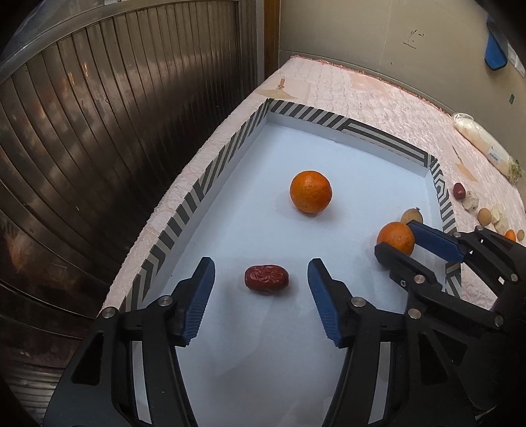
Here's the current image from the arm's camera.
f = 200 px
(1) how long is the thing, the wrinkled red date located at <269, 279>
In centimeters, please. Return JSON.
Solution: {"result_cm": 2.8}
